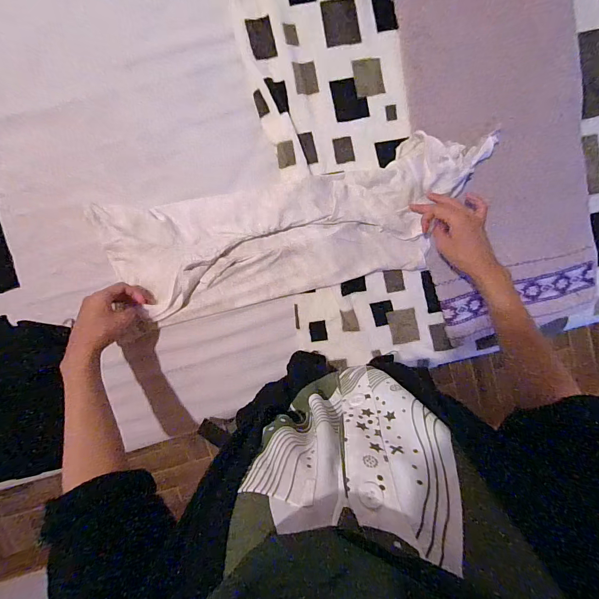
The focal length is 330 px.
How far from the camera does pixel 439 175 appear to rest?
488 millimetres

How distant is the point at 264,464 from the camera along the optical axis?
0.789 feet

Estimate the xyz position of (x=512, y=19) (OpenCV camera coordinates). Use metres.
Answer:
(0.312, -0.409, 0.487)

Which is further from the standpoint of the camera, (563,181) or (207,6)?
(563,181)

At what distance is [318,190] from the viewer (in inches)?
19.62

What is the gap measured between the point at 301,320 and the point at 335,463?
32.0 cm

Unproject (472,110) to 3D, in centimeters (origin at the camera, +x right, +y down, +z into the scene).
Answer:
(25.9, -28.3, 49.9)

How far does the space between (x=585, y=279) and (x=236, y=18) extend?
2.197ft

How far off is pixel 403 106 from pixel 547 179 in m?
0.257

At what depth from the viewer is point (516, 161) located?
1.706 ft

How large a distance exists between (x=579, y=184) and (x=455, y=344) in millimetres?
322

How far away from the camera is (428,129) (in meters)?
0.505

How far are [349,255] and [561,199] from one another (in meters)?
0.354

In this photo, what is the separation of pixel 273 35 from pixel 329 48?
0.081 meters

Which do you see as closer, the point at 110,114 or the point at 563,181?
the point at 110,114

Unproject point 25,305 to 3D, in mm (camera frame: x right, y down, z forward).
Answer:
(-426, 9, 521)

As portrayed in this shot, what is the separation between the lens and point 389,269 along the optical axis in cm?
53.4

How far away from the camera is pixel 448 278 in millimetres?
538

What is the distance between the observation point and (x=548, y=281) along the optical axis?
0.549 metres

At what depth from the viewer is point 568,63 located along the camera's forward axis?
0.501 m
